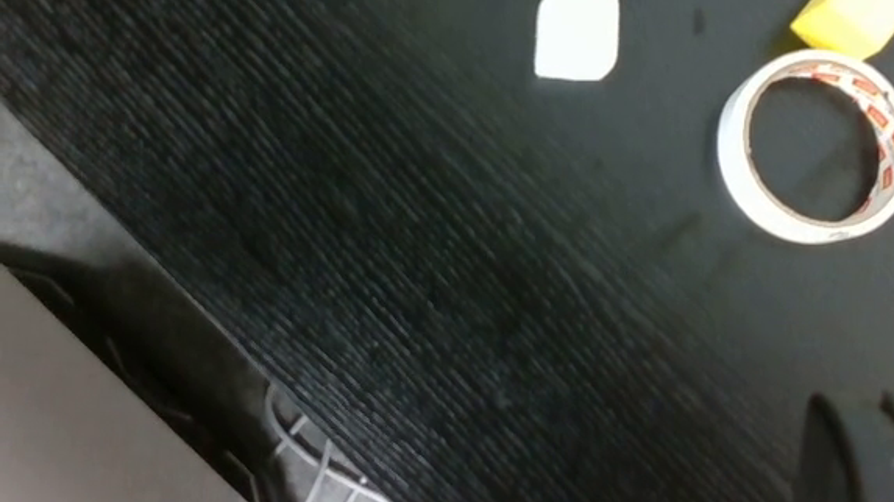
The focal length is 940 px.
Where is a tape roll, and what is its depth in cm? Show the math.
Pixel: (816, 144)
Edges: (817, 50), (817, 243)
Apparent size = 243 - 50 = 193 px
Actual size ≈ 9.3 cm
Distance = focal length * actual size / apparent size = 940 * 9.3 / 193 = 45.3 cm
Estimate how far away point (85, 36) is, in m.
0.415
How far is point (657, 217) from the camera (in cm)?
44.8
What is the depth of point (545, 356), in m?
0.429
